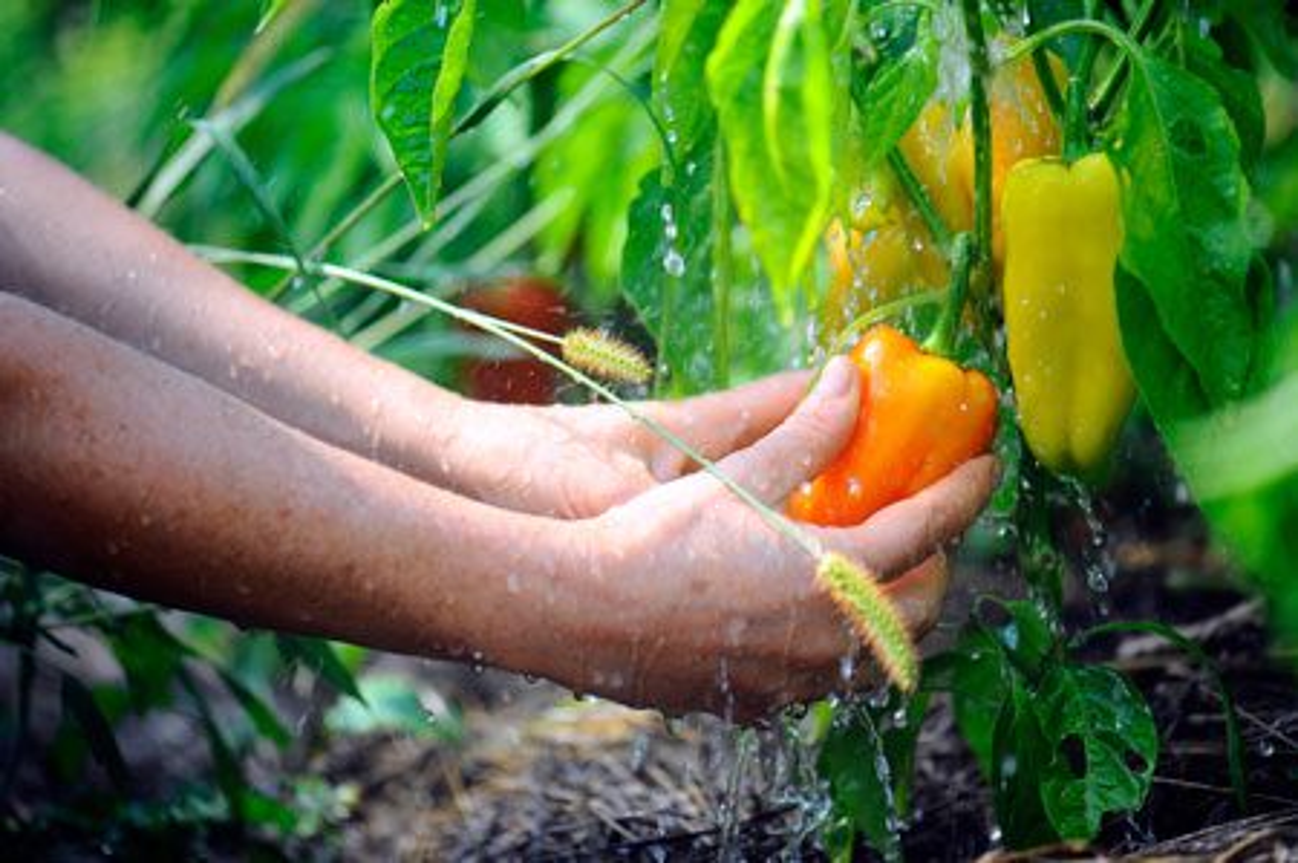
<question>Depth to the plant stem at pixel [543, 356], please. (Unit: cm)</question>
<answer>About 107.2 centimeters</answer>
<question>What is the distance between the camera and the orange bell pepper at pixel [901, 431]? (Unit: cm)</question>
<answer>About 106.6 centimeters</answer>
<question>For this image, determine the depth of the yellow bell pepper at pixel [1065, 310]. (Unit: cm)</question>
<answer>About 107.4 centimeters</answer>
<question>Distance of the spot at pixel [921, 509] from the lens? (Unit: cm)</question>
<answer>About 104.3 centimeters</answer>
